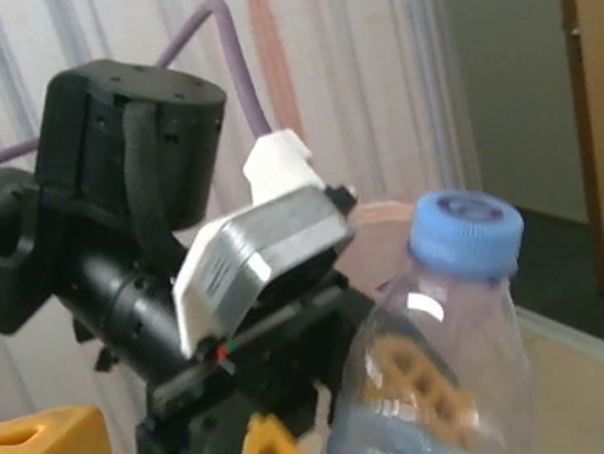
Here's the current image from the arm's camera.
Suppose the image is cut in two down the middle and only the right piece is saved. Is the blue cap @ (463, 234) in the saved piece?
yes

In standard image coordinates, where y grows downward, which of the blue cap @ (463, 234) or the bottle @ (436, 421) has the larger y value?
the bottle

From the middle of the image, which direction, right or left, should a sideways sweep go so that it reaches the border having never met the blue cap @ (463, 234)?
left

